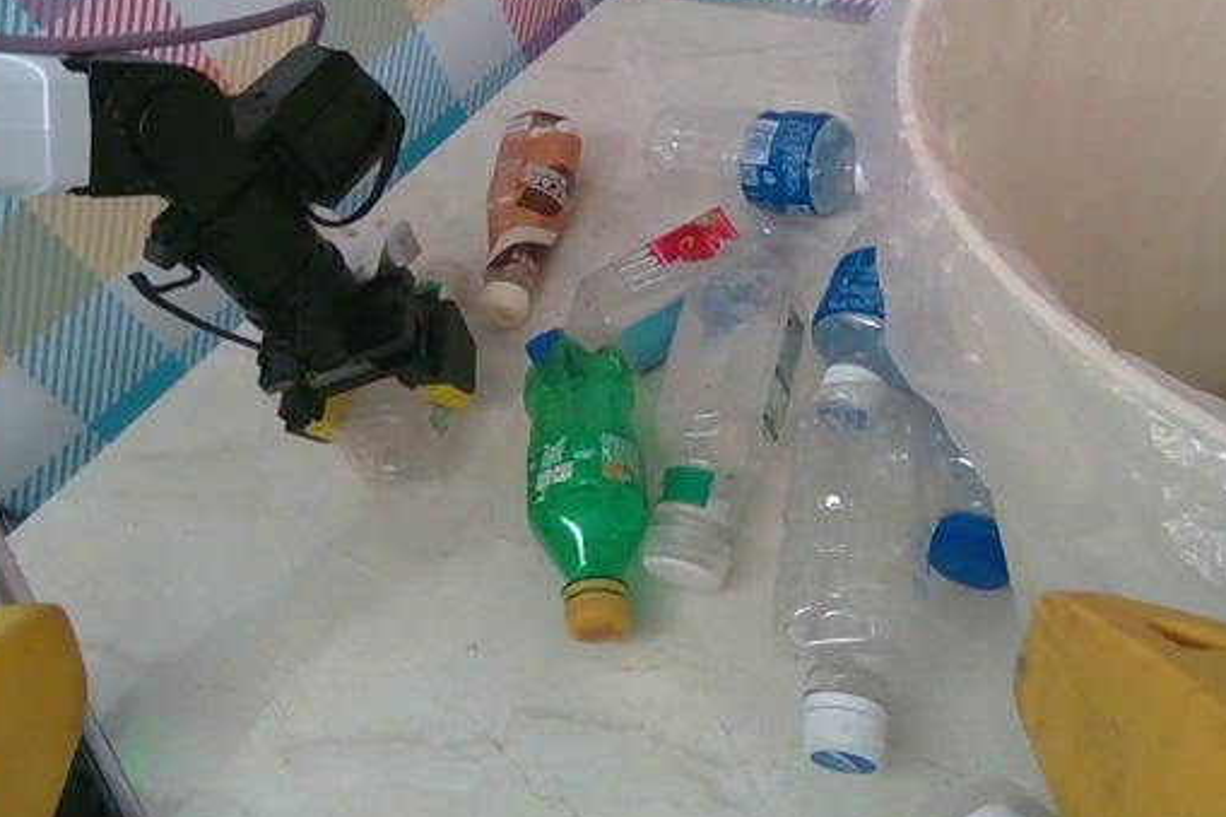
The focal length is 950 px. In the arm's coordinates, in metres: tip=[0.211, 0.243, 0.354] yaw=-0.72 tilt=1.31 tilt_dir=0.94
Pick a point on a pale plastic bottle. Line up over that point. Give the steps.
Pale plastic bottle: pixel (858, 521)
Where the gripper would land: below the picture
Error right in the picture ≈ 0.041 m
Error up in the picture ≈ 0.187 m
Picture right, in the arm's axes = (cos(yaw), sin(yaw)) = (cos(-0.72), sin(-0.72)) = (0.752, -0.659)
Picture up, in the arm's axes = (-sin(yaw), cos(yaw)) = (0.659, 0.752)
Move = error right × picture right + error up × picture up = 0.041 × (0.752, -0.659) + 0.187 × (0.659, 0.752) = (0.154, 0.114) m
Target = tip + move = (0.211, 0.243) + (0.154, 0.114) = (0.365, 0.357) m
Distance to move = √(0.154² + 0.114²) = 0.192 m
Already lined up (within 0.02 m)? 0.192 ≥ 0.02, so no
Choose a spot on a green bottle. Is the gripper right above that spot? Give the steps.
Green bottle: pixel (588, 509)
Where the gripper would land: below the picture
Error right in the picture ≈ -0.080 m
Error up in the picture ≈ 0.224 m
Picture right, in the arm's axes = (cos(yaw), sin(yaw)) = (cos(-0.72), sin(-0.72)) = (0.752, -0.659)
Picture up, in the arm's axes = (-sin(yaw), cos(yaw)) = (0.659, 0.752)
Move = error right × picture right + error up × picture up = -0.080 × (0.752, -0.659) + 0.224 × (0.659, 0.752) = (0.087, 0.221) m
Target = tip + move = (0.211, 0.243) + (0.087, 0.221) = (0.298, 0.464) m
Distance to move = √(0.087² + 0.221²) = 0.238 m
Lined up (within 0.02 m)? 0.238 ≥ 0.02, so no
